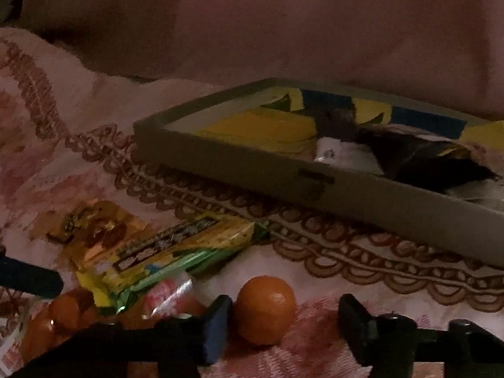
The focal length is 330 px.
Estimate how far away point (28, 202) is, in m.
0.26
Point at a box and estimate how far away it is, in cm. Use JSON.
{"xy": [502, 240], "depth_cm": 15.3}
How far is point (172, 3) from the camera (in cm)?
54.2
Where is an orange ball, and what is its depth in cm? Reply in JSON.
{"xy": [264, 308], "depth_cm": 14.0}
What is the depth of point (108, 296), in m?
0.14
